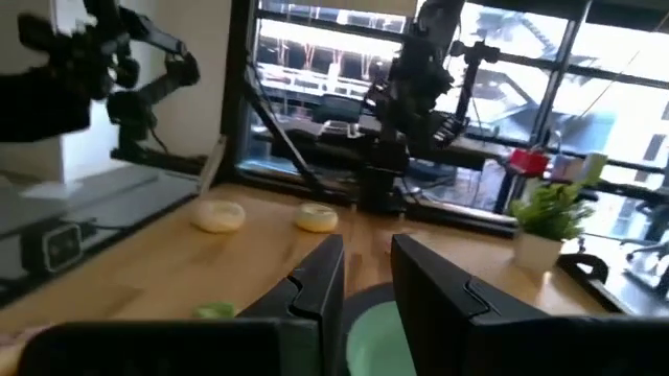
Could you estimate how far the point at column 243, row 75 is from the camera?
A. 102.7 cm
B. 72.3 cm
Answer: B.
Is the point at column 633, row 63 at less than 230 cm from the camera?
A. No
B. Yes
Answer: A.
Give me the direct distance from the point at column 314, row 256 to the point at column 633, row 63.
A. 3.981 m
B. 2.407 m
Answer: A.
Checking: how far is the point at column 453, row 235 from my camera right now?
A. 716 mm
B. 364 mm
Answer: A.
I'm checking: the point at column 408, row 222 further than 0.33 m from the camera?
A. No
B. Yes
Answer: B.
